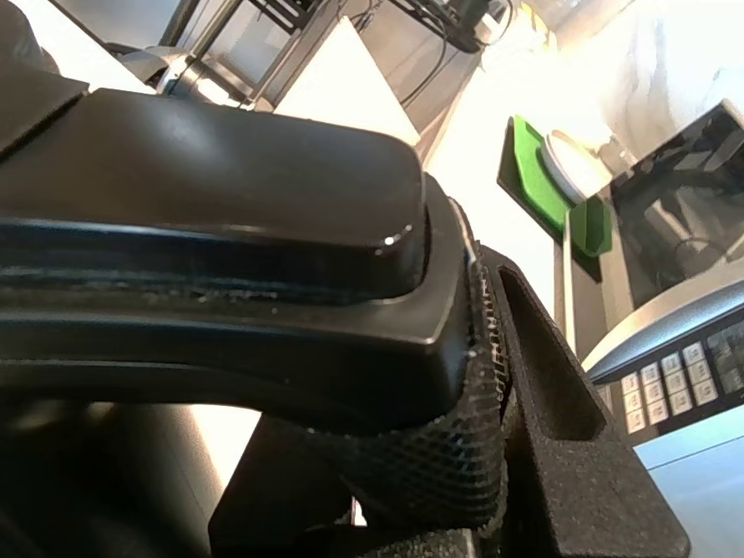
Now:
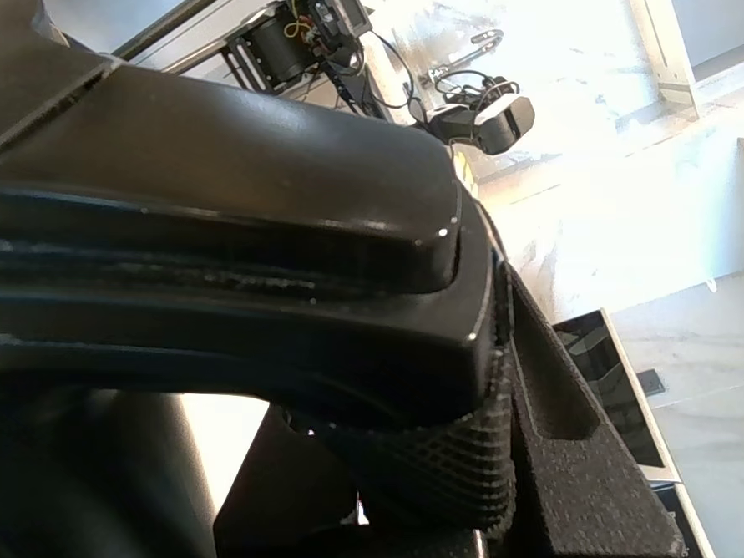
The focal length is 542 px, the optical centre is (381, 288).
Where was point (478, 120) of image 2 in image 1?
out of view
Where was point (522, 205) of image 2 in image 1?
[607, 31]
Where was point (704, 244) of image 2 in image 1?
out of view
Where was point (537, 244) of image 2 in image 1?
[638, 68]
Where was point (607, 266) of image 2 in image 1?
[730, 62]
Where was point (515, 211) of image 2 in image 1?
[602, 41]
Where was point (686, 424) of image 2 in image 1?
out of view
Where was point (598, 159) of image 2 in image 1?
out of view
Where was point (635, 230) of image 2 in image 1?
out of view
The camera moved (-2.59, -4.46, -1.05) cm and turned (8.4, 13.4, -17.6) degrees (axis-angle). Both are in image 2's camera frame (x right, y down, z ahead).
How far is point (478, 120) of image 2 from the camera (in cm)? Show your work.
In image 1: out of view, so can't triangulate
Depth by eye: about 98.9 cm
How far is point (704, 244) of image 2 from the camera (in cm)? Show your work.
In image 1: out of view, so can't triangulate
Depth by eye: about 125.9 cm
